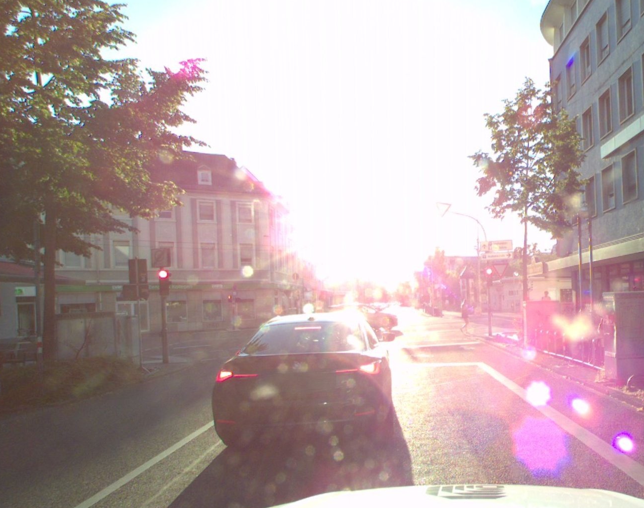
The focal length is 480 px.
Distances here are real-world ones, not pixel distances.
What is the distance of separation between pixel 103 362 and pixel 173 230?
104 ft

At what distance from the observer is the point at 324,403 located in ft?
15.5

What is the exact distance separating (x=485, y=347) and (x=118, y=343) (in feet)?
35.1

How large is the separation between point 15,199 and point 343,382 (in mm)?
9625

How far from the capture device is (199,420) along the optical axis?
740 cm

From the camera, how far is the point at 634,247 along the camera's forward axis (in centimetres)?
1250

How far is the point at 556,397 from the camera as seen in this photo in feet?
22.7

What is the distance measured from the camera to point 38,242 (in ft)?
43.9

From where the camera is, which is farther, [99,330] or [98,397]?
[99,330]

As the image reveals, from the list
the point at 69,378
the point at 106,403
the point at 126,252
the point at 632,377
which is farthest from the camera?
the point at 126,252

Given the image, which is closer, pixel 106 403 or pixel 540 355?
pixel 106 403

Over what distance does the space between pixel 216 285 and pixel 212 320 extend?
287 centimetres

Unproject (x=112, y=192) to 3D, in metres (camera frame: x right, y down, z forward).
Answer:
(-3.95, -1.16, 11.52)

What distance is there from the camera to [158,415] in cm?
811

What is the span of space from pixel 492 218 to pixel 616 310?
822cm

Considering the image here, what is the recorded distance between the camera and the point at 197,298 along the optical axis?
140ft

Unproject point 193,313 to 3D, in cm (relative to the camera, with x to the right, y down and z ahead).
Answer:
(-946, 490, 4250)

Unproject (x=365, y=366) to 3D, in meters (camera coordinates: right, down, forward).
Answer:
(0.46, 1.11, 4.83)

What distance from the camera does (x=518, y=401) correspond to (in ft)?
21.9

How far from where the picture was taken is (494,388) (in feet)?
26.4

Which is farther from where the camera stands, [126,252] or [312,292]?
[312,292]

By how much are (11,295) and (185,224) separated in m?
26.6

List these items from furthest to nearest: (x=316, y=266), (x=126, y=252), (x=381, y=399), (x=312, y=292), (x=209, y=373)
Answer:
(x=316, y=266), (x=312, y=292), (x=126, y=252), (x=209, y=373), (x=381, y=399)
